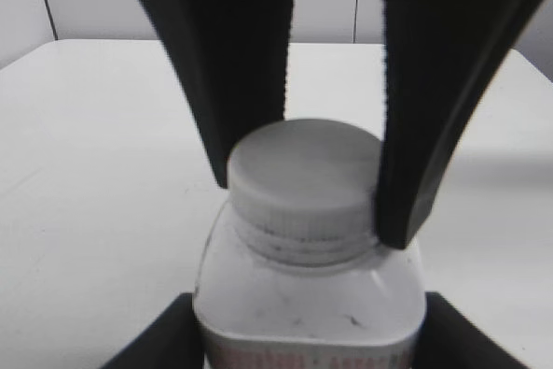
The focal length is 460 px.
Q1. In top-left-origin pixel coordinates, is the y of the cap at (303, 175) minus the y of the bottle at (310, 310) positive or negative?
A1. negative

Q2. Picture a shutter sliding up over the image from the bottom. Which gets covered first: the cap at (303, 175) or the bottle at (310, 310)?
A2. the bottle

